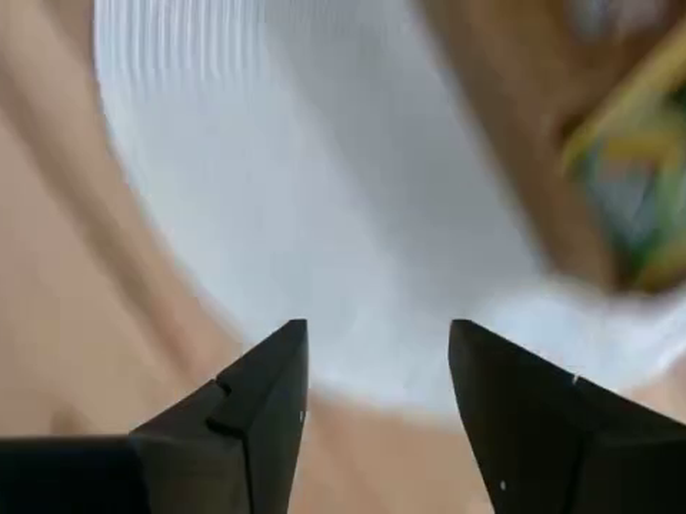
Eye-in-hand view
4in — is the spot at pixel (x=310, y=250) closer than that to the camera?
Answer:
nope
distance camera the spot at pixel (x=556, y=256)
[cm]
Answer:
about 21.0cm
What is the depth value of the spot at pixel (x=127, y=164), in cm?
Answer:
about 22.0cm
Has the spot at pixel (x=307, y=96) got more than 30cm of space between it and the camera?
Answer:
nope
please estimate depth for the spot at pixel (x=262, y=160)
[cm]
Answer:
about 22.3cm
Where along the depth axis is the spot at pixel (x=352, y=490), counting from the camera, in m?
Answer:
about 0.249m
